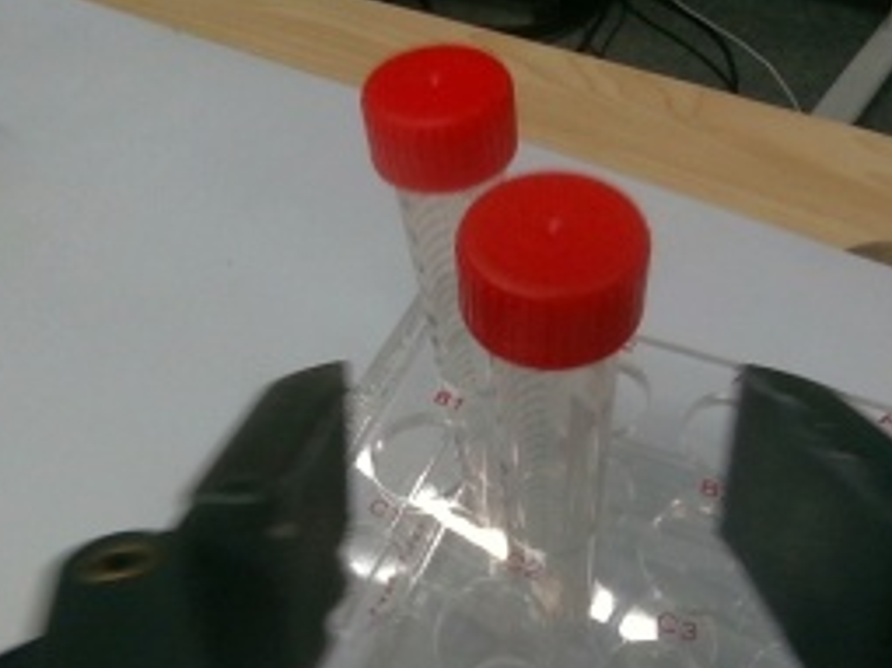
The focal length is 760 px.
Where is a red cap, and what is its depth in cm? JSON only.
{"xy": [554, 236], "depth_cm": 7.8}
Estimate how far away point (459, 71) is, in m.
0.100
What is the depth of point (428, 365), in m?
0.142
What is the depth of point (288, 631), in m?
0.072
